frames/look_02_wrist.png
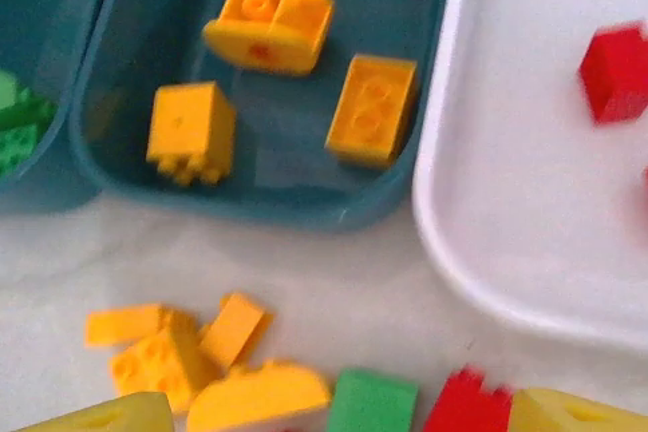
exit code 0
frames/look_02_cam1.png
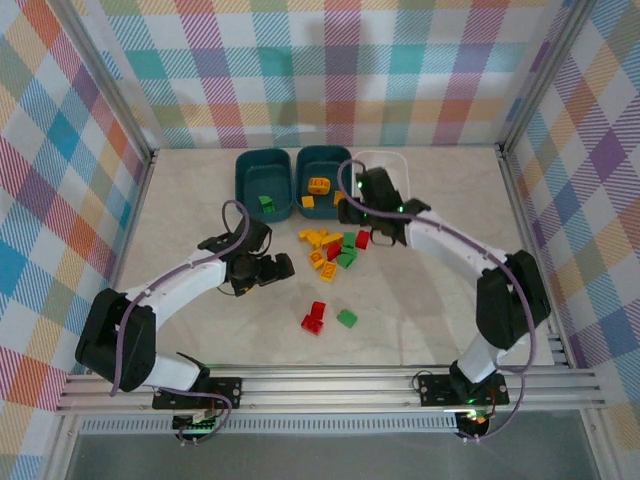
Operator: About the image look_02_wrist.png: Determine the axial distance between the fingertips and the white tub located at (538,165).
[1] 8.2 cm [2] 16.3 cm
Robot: [2] 16.3 cm
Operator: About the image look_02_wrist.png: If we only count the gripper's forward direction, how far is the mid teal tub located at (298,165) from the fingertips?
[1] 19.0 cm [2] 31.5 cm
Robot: [1] 19.0 cm
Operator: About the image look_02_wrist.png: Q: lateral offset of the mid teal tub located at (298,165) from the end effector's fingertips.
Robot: left by 1.9 cm
